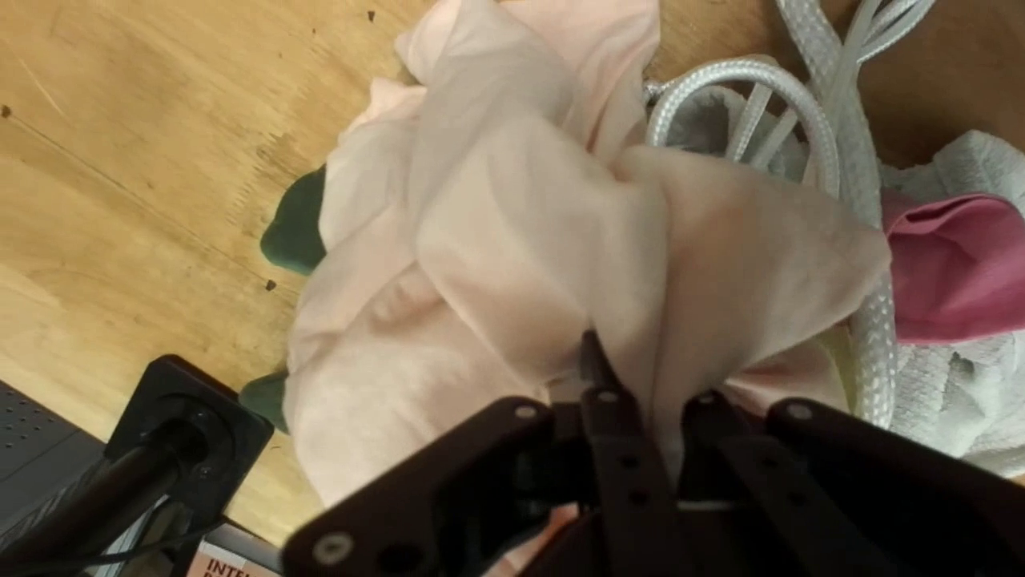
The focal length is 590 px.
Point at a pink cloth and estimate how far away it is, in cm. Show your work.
Position in the image: (955, 237)
Opposite edges: (953, 198), (953, 341)
Size in the image = 341 − 198 = 143 px
True size ≈ 5.5 cm
Depth = focal length × true size / size in the image = 590 × 5.5 / 143 = 22.7 cm
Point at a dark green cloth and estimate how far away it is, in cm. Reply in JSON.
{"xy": [290, 243], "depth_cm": 27.6}
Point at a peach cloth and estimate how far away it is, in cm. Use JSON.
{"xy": [521, 229], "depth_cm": 15.1}
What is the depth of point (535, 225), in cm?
15.0
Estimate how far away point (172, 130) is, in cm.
29.1
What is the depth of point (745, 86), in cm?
23.0
